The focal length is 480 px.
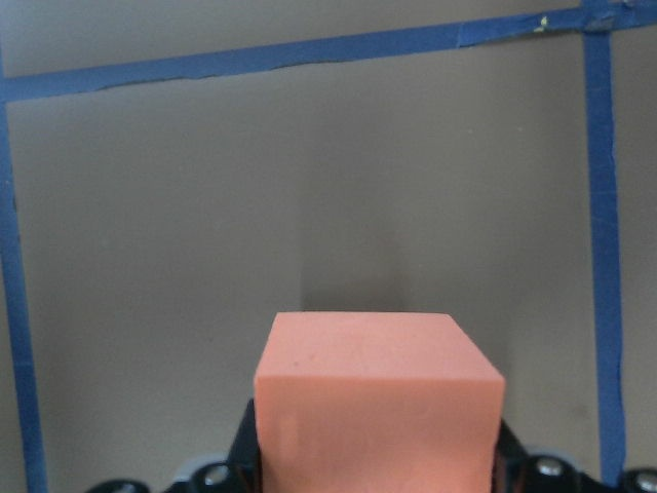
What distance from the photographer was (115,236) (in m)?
0.20

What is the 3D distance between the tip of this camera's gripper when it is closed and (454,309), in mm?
56

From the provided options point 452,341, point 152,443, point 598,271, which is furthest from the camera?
point 152,443

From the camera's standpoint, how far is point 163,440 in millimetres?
202

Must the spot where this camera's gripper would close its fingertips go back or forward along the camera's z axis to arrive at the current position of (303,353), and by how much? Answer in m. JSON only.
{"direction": "back", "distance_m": 0.030}

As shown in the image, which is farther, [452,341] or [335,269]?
[335,269]

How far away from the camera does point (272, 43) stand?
0.19 meters

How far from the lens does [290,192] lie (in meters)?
0.19

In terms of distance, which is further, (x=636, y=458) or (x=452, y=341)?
(x=636, y=458)

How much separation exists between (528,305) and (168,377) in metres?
0.15

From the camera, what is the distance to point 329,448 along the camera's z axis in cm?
11.9

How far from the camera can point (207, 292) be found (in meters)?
0.20

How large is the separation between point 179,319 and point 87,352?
0.04 metres

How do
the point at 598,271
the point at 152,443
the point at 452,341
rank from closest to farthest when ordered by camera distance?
1. the point at 452,341
2. the point at 598,271
3. the point at 152,443

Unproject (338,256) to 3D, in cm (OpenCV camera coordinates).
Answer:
(0.3, 0.3, 19.0)

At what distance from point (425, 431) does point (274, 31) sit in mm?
156

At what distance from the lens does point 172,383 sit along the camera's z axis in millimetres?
200

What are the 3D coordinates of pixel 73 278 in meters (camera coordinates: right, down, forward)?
(-0.109, 0.013, 0.202)

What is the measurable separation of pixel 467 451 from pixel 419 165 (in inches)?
4.16

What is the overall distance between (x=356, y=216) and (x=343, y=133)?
33 millimetres

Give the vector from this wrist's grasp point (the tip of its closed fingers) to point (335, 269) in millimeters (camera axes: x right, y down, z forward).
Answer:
(-10, -49, 30)

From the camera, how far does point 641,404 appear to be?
18.2 centimetres

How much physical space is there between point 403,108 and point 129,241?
0.408 ft

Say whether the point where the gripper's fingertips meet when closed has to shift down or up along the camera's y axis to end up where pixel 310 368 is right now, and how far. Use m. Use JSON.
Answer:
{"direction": "up", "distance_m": 0.027}

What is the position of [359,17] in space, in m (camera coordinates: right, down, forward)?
(0.012, -0.089, 0.185)

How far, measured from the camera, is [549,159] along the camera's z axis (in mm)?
180
